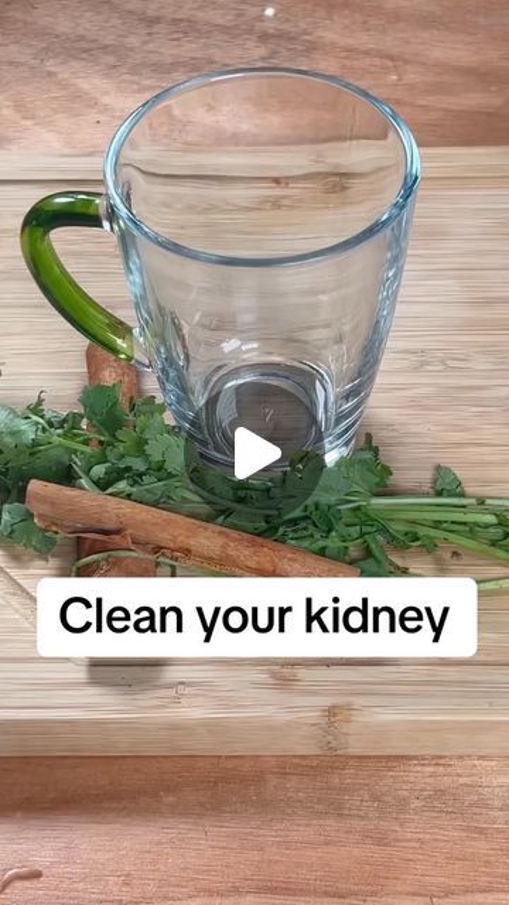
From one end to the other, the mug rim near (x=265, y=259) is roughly 8.3 centimeters.
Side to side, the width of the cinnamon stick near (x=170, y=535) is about 1.2 centimeters.
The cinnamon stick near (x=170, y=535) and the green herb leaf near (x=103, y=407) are 4.3 centimeters apart.
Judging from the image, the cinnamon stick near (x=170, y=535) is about 9.4 centimeters long.
